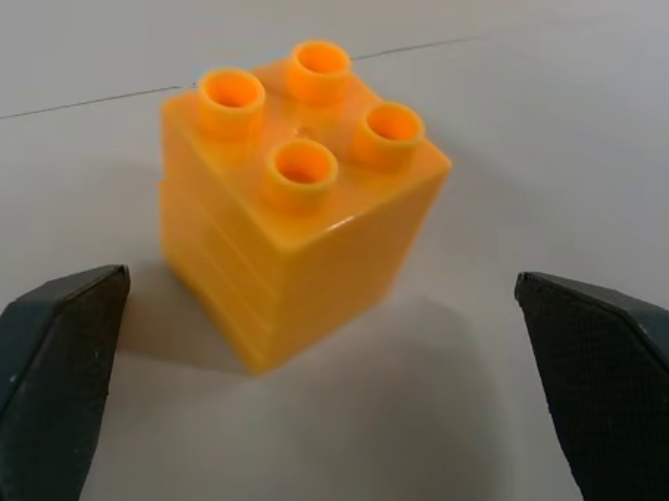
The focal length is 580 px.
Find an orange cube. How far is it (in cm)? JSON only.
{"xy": [302, 184], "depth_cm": 7.6}
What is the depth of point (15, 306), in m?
0.073
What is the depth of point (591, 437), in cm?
7.5
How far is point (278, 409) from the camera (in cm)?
9.3
